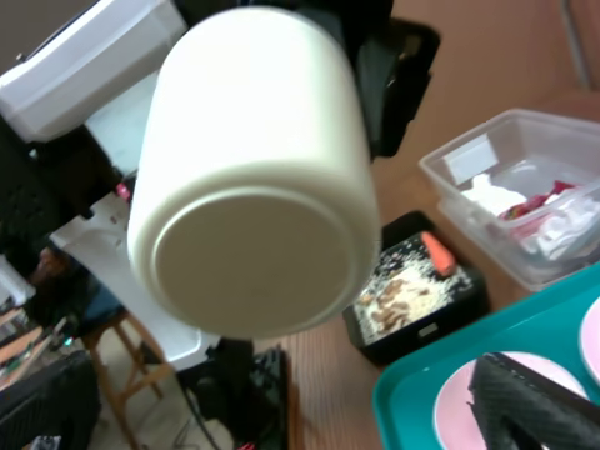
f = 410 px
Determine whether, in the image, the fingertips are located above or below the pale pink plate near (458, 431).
In the image, the fingertips are above the pale pink plate near (458, 431).
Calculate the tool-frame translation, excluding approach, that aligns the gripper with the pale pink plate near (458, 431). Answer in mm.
Go 161 mm to the right and 266 mm down.
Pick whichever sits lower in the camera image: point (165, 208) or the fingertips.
The fingertips are lower in the camera image.
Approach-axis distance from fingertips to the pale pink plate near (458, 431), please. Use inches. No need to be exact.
8 in more.
